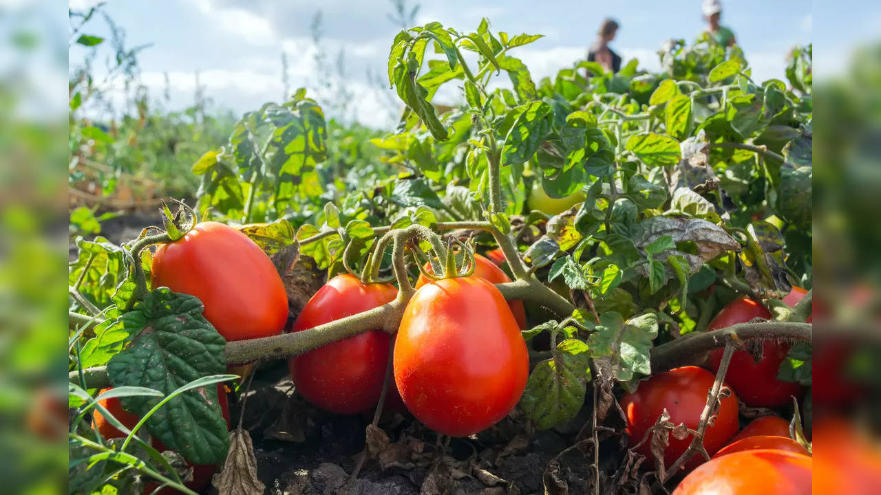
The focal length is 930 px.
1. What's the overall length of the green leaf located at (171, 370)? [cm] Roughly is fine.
8 cm
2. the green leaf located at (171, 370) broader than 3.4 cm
yep
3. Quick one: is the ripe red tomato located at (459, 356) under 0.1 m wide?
yep
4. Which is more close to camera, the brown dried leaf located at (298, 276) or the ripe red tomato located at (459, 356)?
the ripe red tomato
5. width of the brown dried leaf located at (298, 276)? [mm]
25 mm
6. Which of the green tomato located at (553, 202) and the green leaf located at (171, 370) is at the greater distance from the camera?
the green tomato
